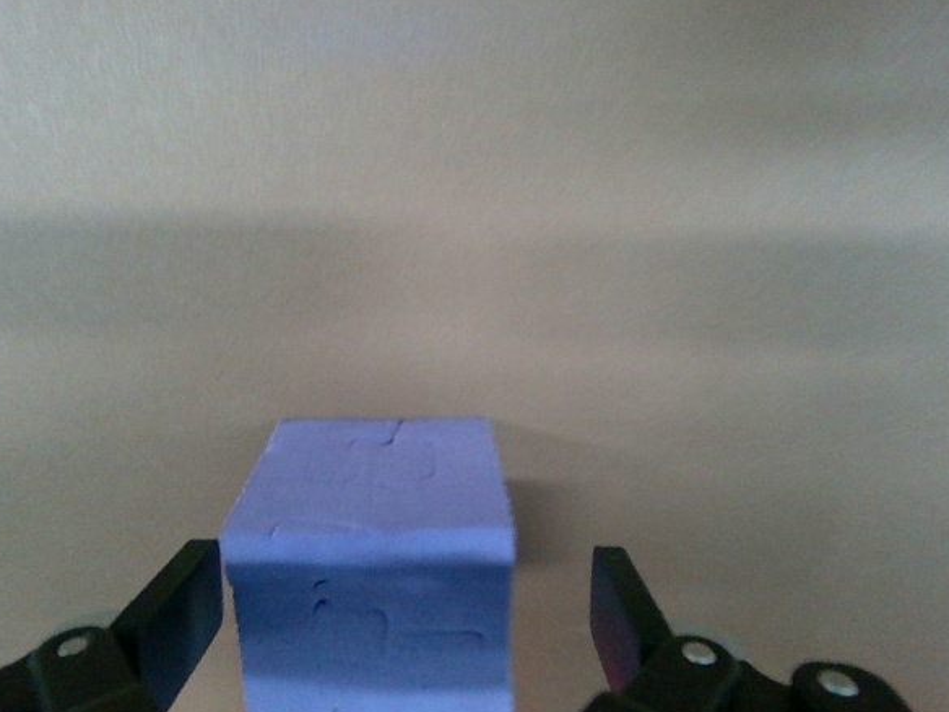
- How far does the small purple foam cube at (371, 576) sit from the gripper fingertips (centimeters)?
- 4.1 centimeters.
